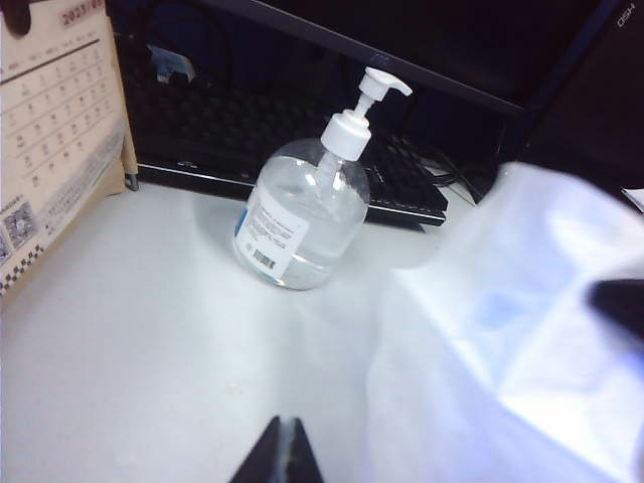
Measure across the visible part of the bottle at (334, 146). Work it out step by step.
Real size ≈ 16.3 cm
Opposite edges: (272, 282), (371, 68)
Size in the image = √((371 − 272)² + (282 − 68)²) = 236 px
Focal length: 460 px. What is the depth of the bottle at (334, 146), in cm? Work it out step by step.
Depth = focal length × real size / size in the image = 460 × 16.3 / 236 = 31.8 cm
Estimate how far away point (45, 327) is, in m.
0.240
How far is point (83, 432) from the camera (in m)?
0.209
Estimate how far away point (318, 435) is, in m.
0.263
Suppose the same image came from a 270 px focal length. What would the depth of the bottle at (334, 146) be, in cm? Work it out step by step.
Depth = focal length × real size / size in the image = 270 × 16.3 / 236 = 18.6 cm
